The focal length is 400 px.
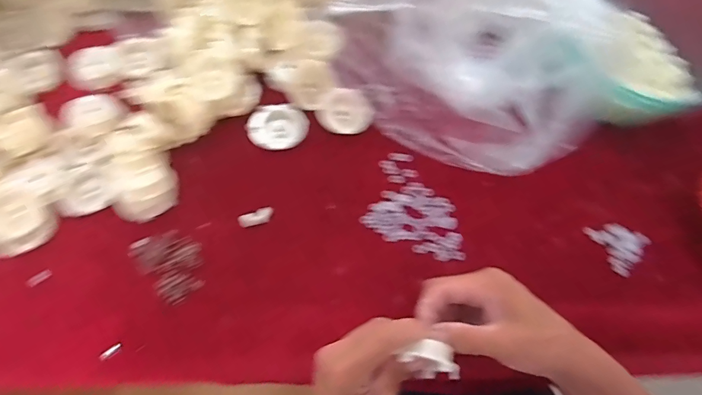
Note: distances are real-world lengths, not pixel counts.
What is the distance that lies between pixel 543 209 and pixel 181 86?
0.44 m

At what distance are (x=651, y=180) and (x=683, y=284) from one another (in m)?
0.13

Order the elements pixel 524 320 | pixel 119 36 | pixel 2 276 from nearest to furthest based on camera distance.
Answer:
pixel 524 320, pixel 2 276, pixel 119 36

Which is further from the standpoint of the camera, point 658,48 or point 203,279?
point 658,48

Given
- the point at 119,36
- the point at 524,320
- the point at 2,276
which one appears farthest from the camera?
the point at 119,36

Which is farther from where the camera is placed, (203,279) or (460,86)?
(460,86)

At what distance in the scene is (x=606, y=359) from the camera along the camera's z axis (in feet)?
1.05

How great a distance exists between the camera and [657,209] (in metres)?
0.49

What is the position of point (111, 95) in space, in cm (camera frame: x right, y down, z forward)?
(-28.9, -12.3, 47.9)

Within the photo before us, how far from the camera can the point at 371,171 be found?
479 mm

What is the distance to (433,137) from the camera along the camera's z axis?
47.1cm

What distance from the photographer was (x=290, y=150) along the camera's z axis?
477mm

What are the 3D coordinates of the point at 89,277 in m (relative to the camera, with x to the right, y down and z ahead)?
(-0.277, 0.085, 0.421)

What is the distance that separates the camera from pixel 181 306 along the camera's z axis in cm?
41.8

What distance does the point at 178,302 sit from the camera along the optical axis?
0.42 m

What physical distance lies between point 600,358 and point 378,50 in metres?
0.38

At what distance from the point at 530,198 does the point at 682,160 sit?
21.2 cm

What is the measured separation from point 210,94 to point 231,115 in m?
0.03

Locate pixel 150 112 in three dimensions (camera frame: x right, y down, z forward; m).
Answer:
(-0.232, -0.098, 0.458)

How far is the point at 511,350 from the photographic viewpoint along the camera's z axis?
315mm

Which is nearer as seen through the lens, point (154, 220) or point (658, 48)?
point (154, 220)

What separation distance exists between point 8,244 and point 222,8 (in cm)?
35.3

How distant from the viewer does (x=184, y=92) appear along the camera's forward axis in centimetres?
45.2
